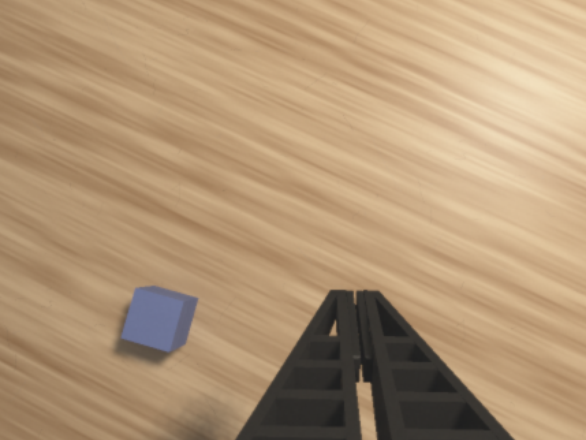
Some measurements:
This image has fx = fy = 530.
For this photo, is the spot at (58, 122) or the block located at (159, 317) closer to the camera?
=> Going with the block located at (159, 317).
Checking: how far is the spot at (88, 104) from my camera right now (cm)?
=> Its depth is about 32.0 centimeters.
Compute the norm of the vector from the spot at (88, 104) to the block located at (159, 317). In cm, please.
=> The distance is about 13.7 centimeters.
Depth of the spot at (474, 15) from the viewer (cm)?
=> 29.9 centimeters from the camera.
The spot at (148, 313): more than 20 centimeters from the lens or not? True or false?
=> True
